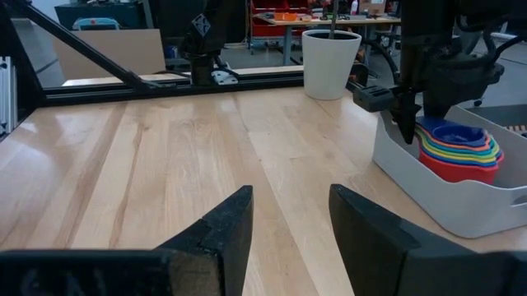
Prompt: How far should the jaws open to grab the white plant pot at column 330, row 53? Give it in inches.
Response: 4.2 inches

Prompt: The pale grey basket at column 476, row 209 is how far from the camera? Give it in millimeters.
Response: 275 millimeters

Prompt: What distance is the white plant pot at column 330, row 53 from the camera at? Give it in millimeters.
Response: 559 millimeters

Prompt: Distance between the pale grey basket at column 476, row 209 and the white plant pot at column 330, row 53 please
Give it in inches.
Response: 15.6 inches

